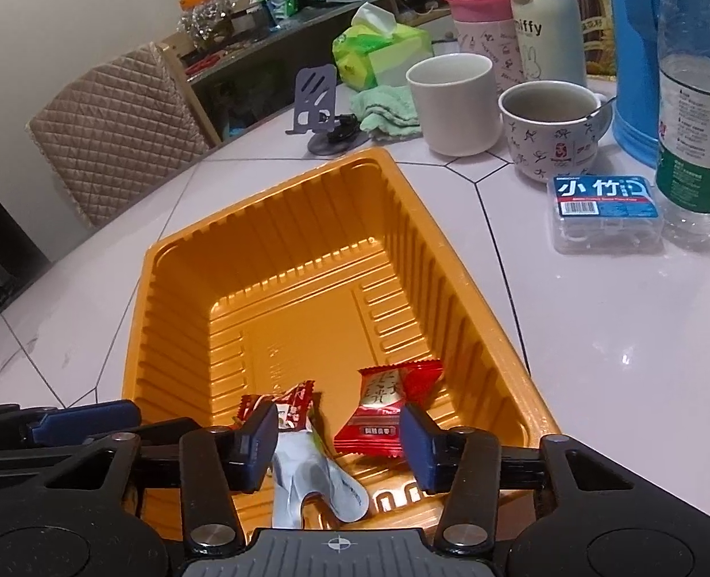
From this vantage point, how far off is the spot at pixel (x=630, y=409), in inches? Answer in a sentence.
Seen from the camera, the spot at pixel (x=630, y=409) lies at a depth of 7.9 inches.
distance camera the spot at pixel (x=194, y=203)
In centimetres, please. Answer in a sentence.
Looking through the camera, the spot at pixel (x=194, y=203) is about 51.9 centimetres away.
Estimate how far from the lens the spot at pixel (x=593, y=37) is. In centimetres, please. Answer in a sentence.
The camera sees the spot at pixel (x=593, y=37) at a depth of 40.4 centimetres.
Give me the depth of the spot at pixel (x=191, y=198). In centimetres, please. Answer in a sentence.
Looking through the camera, the spot at pixel (x=191, y=198) is about 53.5 centimetres away.
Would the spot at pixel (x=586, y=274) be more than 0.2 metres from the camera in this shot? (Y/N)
Y
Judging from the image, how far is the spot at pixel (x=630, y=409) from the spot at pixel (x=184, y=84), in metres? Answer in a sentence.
The spot at pixel (x=630, y=409) and the spot at pixel (x=184, y=84) sit about 1.036 metres from each other.
